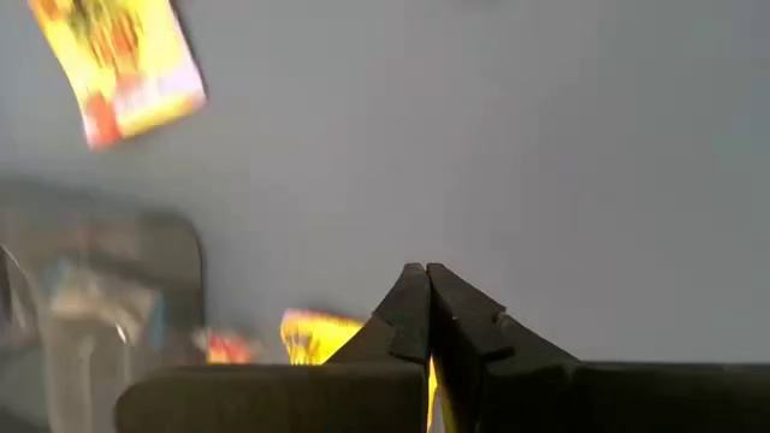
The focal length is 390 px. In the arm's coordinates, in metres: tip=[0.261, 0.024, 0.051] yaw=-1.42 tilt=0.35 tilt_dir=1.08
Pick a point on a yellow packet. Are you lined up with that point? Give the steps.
Yellow packet: at (315, 337)
Where the gripper would land: (451, 246)
Error right in the image ≈ -0.064 m
Error up in the image ≈ -0.047 m
Image right, in the arm's axes = (cos(yaw), sin(yaw)) = (cos(-1.42), sin(-1.42)) = (0.150, -0.989)
Image up, in the arm's axes = (-sin(yaw), cos(yaw)) = (0.989, 0.150)
Move = error right × image right + error up × image up = -0.064 × (0.150, -0.989) + (-0.047) × (0.989, 0.150) = (-0.056, 0.056) m
New position = tip + move = (0.261, 0.024) + (-0.056, 0.056) = (0.205, 0.080) m
Length of the move = √((-0.056)² + 0.056²) = 0.079 m
Lined up (within 0.02 m)? 0.079 ≥ 0.02, so no
